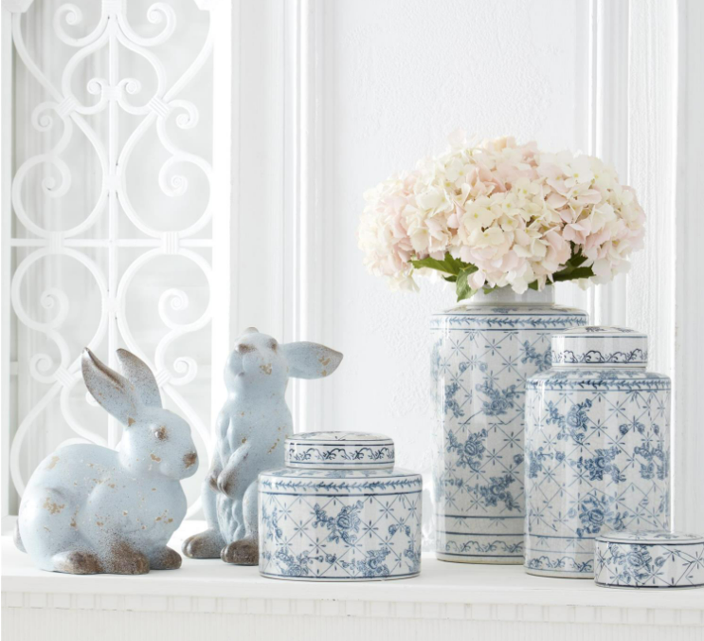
the hydrangea bouquet camera distance:
1.73 meters
depth to the ceramic jar lid at column 339, row 450:
1.65 meters
depth reading for the point at column 489, row 443:
1.78 meters
closer to camera (the ceramic rabbit figurine at column 251, row 439 vs the point at column 657, row 344):
the ceramic rabbit figurine at column 251, row 439
3D dist the ceramic jar lid at column 339, row 450 to the tall ceramic ginger jar at column 486, row 418:
0.22 meters
